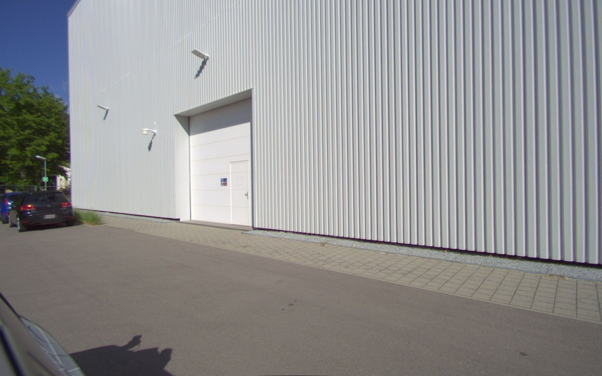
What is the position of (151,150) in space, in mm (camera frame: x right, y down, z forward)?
(-6709, -1643, 14457)

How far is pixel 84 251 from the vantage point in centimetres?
762

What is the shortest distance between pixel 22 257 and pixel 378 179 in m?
8.36

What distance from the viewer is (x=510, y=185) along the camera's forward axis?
529cm

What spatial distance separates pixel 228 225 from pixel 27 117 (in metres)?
35.5

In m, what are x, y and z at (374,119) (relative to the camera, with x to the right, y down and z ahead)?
(1.73, -1.45, 6.92)

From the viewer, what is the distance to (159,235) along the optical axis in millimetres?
9659

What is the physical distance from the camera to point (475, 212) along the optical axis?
18.4 ft

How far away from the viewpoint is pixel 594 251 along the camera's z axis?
4.61 m

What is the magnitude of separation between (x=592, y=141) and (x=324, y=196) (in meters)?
5.00

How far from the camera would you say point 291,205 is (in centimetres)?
862

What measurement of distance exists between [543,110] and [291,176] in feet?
18.2

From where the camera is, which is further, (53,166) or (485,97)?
(53,166)

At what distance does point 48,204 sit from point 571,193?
50.0 feet

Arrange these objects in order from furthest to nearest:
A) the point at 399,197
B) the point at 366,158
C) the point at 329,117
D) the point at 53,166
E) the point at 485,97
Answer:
the point at 53,166 > the point at 329,117 > the point at 366,158 > the point at 399,197 > the point at 485,97

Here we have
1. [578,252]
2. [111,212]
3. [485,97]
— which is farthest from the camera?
[111,212]

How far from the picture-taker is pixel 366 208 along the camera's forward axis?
7107mm

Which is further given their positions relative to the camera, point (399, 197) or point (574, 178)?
point (399, 197)

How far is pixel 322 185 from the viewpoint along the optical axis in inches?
312

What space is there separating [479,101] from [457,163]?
1.11 meters

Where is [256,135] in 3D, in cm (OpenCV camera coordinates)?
(-123, -153, 959)

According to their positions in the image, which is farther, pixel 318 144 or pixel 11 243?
pixel 11 243

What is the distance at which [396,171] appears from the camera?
6.62 meters
